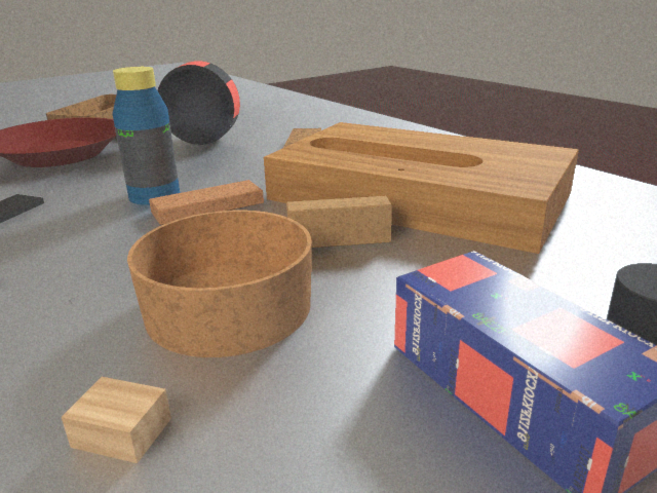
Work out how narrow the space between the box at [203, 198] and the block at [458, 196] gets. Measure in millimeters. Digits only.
5

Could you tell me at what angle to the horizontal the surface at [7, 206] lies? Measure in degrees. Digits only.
1

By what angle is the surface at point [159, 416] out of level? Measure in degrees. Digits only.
90

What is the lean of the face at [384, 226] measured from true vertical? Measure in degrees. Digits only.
0

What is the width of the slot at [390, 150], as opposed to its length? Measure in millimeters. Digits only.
34

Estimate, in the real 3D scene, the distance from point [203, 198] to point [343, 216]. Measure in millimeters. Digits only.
126

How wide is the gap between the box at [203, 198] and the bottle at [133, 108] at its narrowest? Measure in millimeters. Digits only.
17

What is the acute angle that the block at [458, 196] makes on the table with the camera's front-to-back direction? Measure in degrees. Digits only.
59

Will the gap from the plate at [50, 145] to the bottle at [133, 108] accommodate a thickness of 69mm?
Yes

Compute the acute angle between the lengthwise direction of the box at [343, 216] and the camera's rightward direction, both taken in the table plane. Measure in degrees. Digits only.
6

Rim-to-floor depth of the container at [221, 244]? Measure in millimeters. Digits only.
34

